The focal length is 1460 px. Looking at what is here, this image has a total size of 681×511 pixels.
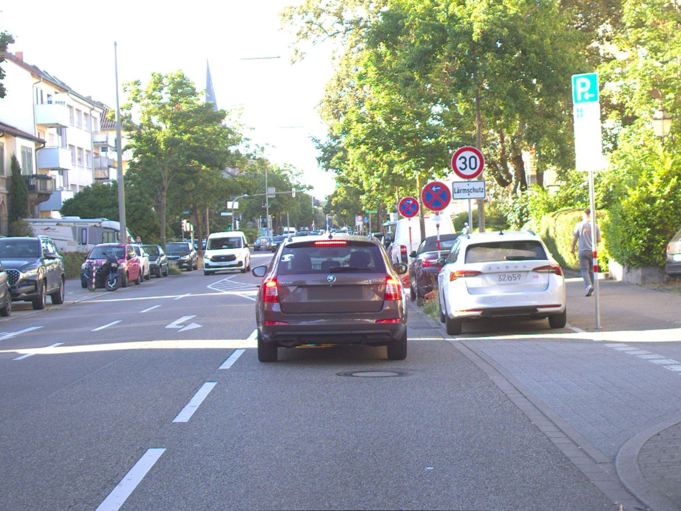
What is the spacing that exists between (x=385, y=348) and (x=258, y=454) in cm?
688

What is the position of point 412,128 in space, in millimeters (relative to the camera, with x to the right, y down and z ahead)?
(2029, -3551, 41072)

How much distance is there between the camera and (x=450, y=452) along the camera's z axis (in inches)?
402

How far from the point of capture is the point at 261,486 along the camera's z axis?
28.8ft

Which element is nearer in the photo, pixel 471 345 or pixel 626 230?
pixel 471 345

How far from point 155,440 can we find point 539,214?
4009 cm

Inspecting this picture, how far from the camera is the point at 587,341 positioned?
19.3 metres

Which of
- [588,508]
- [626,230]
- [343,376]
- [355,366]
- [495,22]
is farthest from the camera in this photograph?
[626,230]

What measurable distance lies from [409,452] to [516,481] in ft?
4.45

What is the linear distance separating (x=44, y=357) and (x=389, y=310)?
6046 millimetres

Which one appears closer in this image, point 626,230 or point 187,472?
point 187,472

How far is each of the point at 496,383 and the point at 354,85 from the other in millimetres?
34483

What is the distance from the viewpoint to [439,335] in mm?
21234

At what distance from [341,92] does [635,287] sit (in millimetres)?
19053

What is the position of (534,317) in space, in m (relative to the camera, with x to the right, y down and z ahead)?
(2.87, 0.91, 21.55)

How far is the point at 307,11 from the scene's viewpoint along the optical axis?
164ft

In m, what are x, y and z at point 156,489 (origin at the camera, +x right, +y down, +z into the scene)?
(-1.10, 1.39, 8.74)

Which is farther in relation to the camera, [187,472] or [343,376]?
[343,376]

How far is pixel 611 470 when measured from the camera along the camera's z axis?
365 inches

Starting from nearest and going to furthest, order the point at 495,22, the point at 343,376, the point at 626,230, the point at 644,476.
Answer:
the point at 644,476 → the point at 343,376 → the point at 495,22 → the point at 626,230

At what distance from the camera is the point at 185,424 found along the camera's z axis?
38.3 feet

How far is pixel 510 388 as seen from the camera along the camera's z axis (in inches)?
547

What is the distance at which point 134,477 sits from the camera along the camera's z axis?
30.1ft
